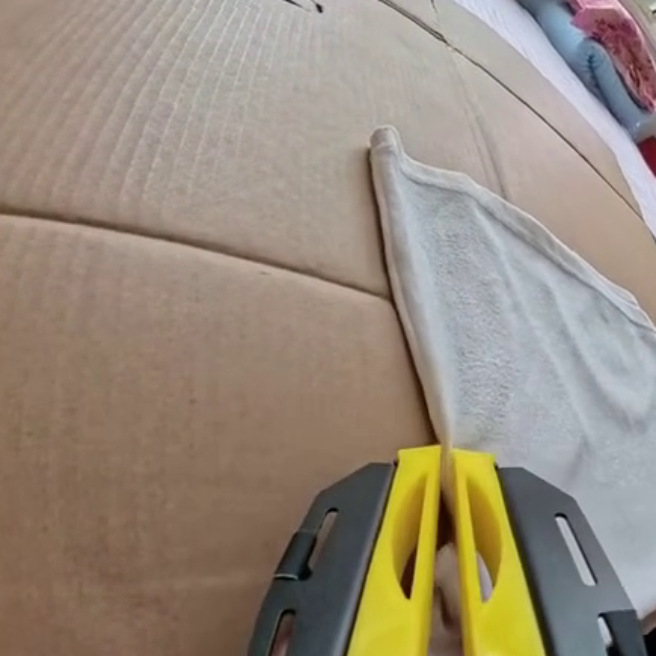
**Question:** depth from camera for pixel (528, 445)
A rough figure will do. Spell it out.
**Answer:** Thirty-one centimetres.

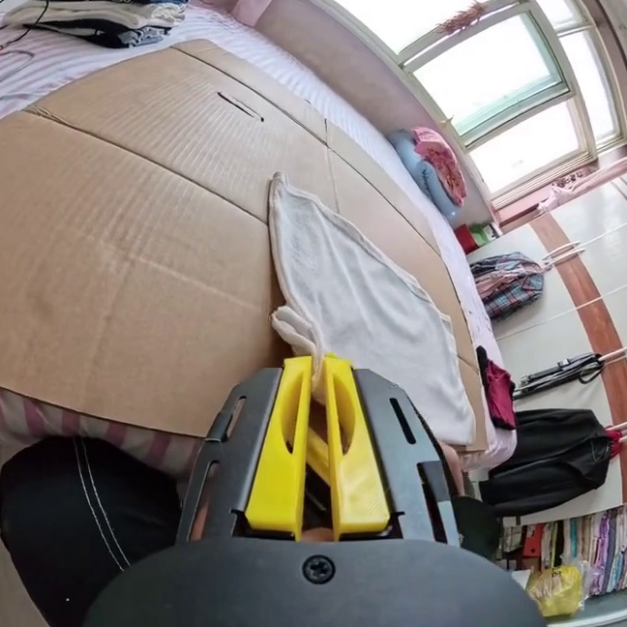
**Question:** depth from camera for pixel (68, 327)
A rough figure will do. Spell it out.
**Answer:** Twenty centimetres.

